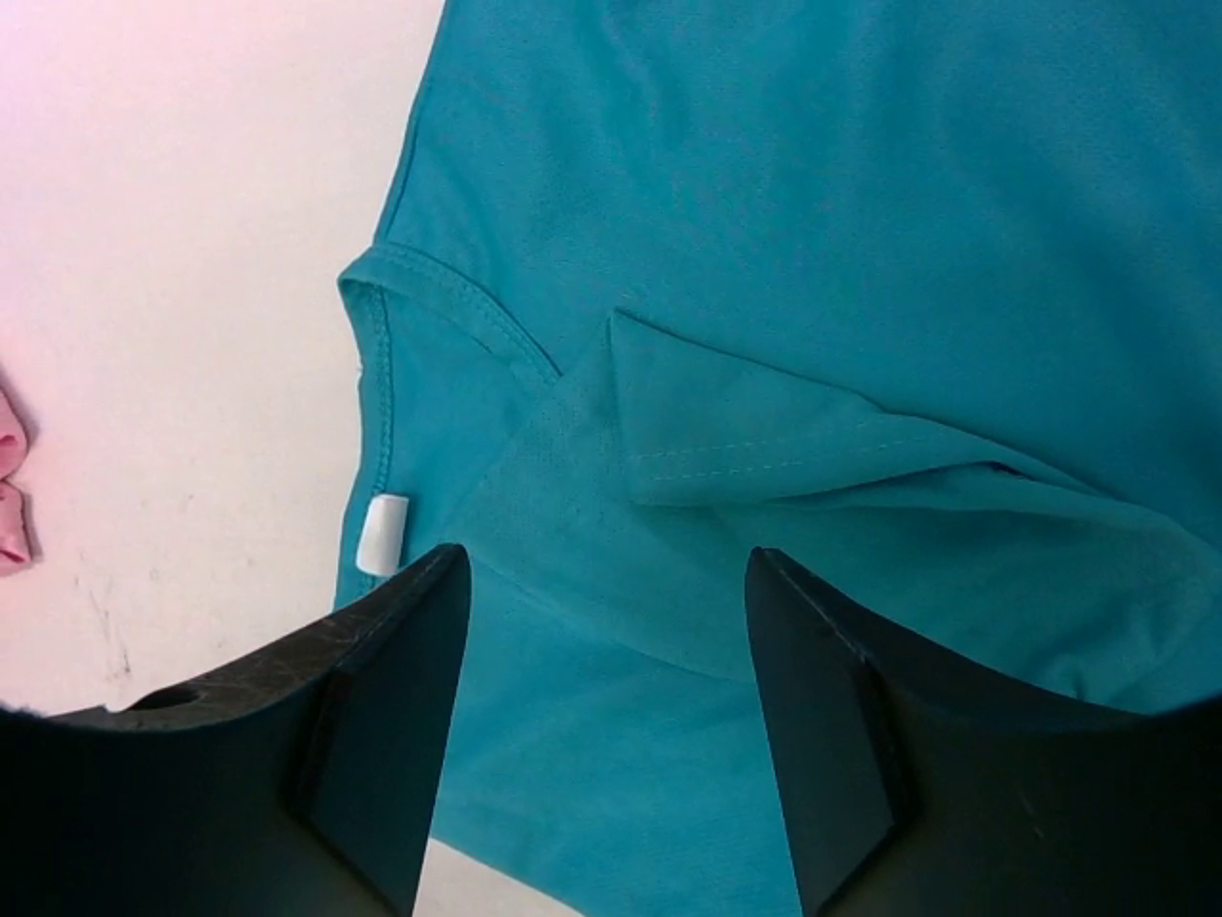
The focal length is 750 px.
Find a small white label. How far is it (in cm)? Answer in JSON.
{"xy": [379, 549], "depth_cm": 24.2}
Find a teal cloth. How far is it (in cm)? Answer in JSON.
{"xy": [842, 285], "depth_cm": 18.6}
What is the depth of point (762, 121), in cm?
19.0
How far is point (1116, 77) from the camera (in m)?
0.159
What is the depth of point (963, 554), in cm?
18.0
